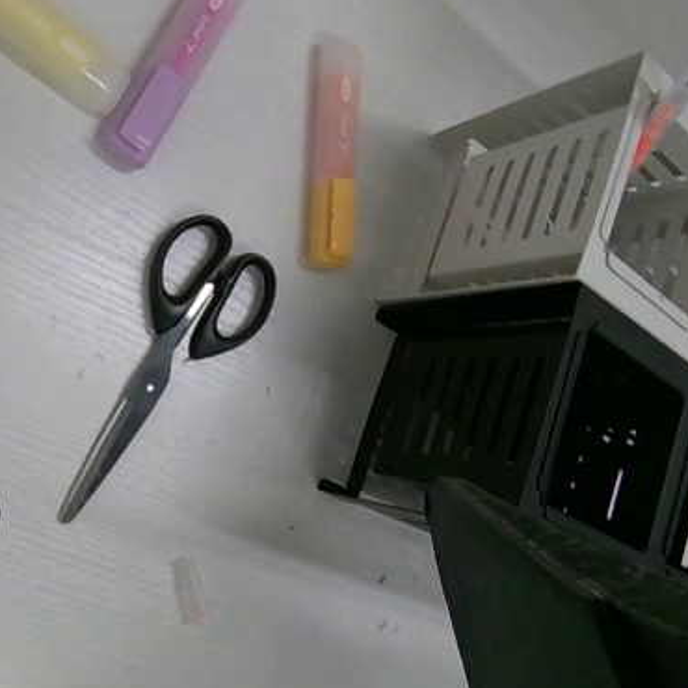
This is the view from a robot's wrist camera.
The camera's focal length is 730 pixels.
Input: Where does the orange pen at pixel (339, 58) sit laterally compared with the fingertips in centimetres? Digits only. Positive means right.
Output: 5.8
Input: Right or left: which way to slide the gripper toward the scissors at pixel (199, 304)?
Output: left
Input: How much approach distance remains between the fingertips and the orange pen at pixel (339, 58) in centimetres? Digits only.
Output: 29.3
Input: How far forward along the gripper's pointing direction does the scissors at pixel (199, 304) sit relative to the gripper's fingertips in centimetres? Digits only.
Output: 17.6
